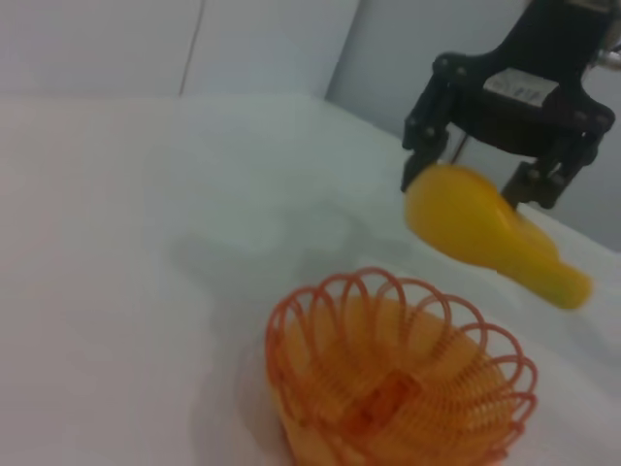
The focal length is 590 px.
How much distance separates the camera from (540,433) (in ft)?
1.233

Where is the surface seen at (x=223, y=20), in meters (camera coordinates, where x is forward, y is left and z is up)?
(0.695, 0.094, 0.251)

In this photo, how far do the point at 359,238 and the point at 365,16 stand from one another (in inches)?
21.90

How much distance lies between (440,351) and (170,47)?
1.484 ft

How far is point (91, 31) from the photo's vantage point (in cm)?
54.9

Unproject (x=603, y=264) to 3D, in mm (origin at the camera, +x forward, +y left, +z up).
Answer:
(752, -377, -36)

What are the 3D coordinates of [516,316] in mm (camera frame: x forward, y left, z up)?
(513, -183, -70)

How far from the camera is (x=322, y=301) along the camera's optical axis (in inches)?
13.08

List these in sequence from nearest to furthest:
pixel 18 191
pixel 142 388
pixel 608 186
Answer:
1. pixel 142 388
2. pixel 18 191
3. pixel 608 186

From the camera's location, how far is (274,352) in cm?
28.4

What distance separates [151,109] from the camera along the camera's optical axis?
630 millimetres

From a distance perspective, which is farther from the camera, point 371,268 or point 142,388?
point 371,268

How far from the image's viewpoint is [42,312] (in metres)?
0.303

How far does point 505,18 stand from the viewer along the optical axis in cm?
86.1

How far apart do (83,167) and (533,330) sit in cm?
38.9

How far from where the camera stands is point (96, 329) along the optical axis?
30.6 centimetres

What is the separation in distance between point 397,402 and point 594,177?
2.241ft

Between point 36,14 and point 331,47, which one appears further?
point 331,47

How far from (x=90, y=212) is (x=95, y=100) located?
0.231 meters

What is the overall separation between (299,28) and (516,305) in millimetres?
507

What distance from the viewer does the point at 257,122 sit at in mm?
733

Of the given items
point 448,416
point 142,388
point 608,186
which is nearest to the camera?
point 142,388

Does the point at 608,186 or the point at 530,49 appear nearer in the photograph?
the point at 530,49
